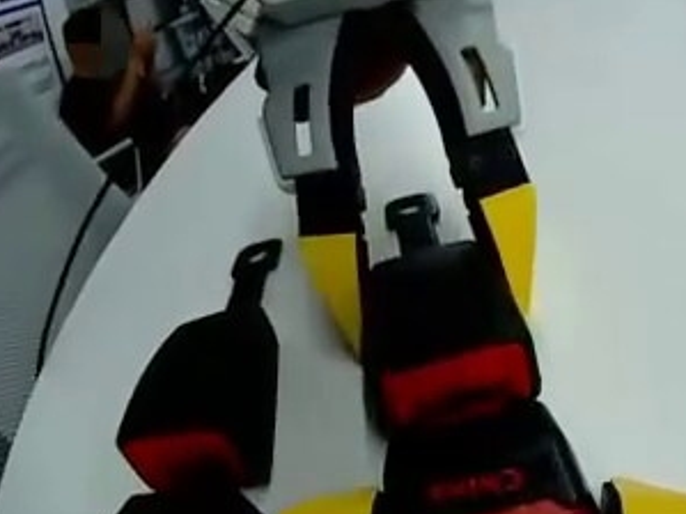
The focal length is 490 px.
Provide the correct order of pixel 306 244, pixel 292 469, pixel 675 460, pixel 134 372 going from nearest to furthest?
pixel 675 460 → pixel 292 469 → pixel 306 244 → pixel 134 372

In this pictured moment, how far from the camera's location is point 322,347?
197 millimetres

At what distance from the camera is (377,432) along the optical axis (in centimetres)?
15.2

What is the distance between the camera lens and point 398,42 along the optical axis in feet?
0.591

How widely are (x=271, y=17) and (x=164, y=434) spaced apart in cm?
14.6

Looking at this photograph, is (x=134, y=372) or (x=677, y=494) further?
(x=134, y=372)

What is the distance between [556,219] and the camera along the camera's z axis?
21.7cm

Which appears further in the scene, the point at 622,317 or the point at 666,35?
the point at 666,35

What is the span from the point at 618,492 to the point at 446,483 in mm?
41

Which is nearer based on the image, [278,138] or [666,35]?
[278,138]

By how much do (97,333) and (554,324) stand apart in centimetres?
25.8

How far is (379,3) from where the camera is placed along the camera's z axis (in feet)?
0.521

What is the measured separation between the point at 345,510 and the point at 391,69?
6.87 inches

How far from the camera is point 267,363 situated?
0.592 ft

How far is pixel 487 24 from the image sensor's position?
163 millimetres

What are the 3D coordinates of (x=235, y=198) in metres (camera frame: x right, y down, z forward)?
(-0.085, -0.045, 0.368)

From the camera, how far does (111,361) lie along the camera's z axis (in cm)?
24.4

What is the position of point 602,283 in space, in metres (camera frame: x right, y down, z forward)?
(0.101, 0.010, 0.171)

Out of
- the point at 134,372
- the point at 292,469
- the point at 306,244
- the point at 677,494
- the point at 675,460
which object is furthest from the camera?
the point at 134,372

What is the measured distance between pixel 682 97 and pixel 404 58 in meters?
0.270

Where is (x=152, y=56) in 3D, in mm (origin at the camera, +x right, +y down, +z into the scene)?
(-957, -930, 2046)

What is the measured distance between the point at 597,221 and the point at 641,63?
310mm

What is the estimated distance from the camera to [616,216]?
20.3 cm
